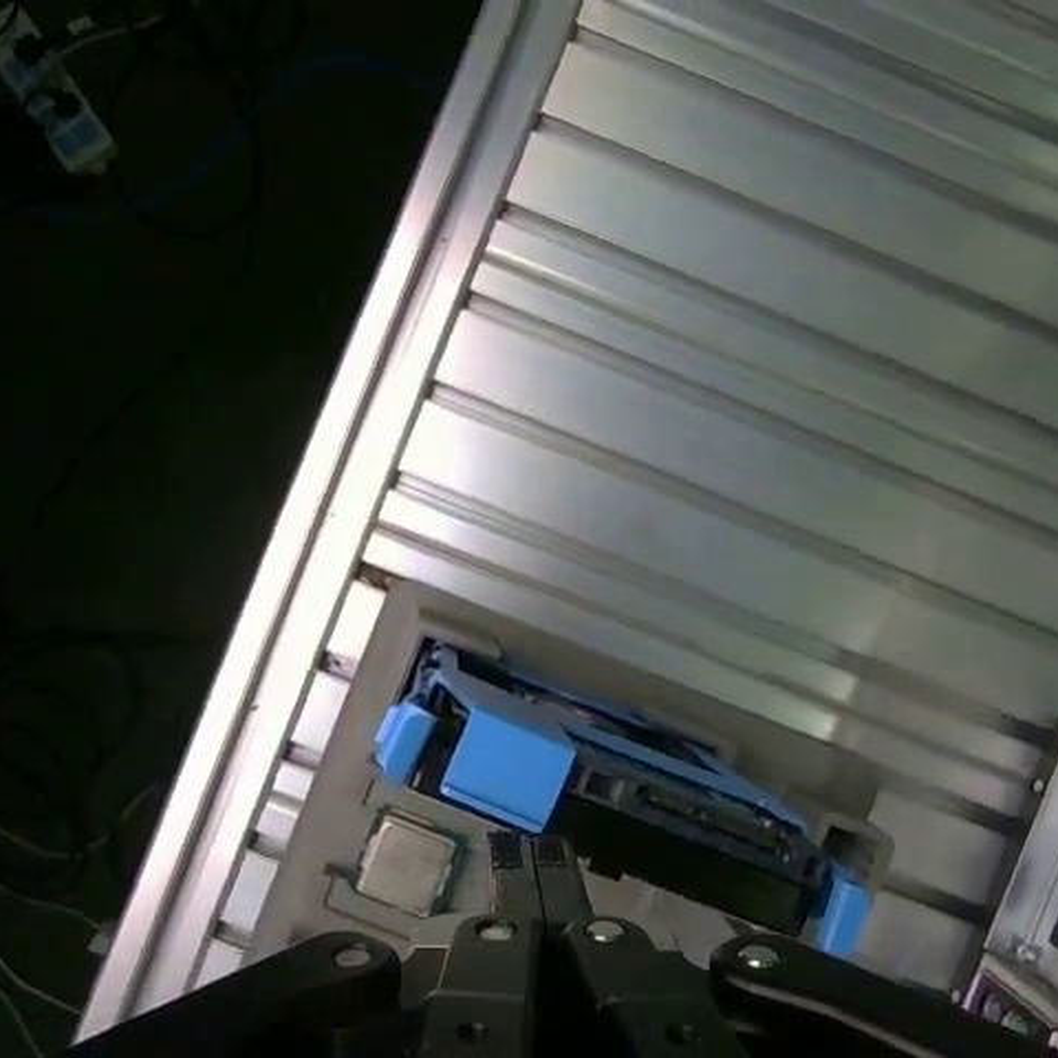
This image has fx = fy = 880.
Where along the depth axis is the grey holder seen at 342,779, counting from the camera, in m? 0.348 meters
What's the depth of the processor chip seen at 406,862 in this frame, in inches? 13.3 inches
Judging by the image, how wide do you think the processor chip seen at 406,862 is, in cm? 3.4 centimeters
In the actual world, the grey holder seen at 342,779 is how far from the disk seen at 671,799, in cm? 17.5 centimeters
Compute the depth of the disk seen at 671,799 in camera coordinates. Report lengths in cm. 20.7 centimeters
